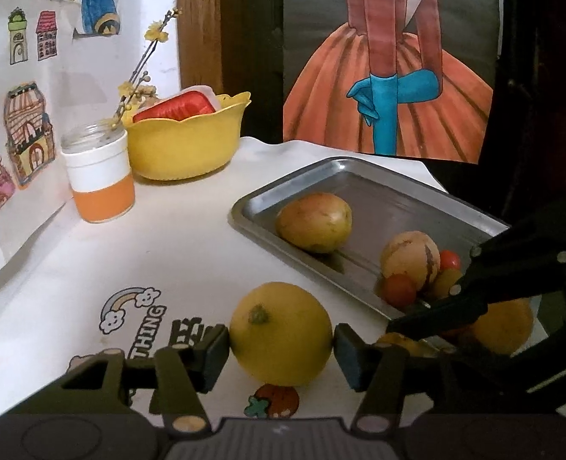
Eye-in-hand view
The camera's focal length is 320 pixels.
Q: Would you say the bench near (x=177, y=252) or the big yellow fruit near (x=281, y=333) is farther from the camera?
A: bench
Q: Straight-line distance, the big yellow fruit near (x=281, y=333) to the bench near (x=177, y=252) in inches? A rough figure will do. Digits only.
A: 7
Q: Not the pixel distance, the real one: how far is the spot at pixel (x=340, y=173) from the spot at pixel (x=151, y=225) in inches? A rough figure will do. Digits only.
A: 10
